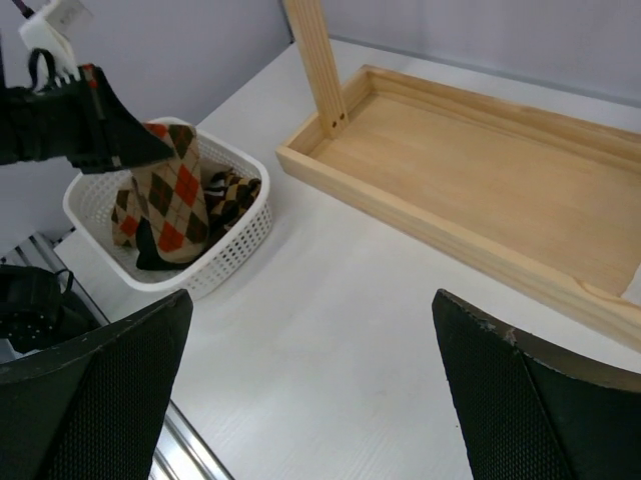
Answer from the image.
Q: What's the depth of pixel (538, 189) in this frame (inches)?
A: about 20.1 in
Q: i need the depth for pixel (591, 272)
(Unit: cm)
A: about 43.4 cm
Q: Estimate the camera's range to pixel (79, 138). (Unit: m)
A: about 0.368 m
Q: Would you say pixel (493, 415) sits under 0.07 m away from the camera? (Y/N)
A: N
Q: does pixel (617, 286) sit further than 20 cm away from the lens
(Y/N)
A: Y
